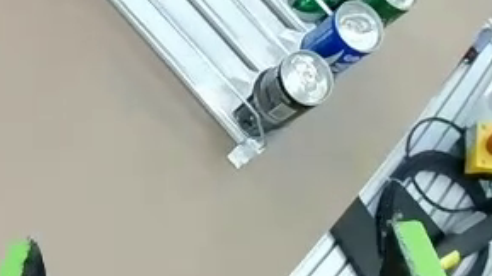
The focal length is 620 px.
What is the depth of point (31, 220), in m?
0.552
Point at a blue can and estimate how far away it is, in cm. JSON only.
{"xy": [351, 33], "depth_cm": 54.2}
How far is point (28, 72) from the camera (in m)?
0.599
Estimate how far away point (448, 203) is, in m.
0.849
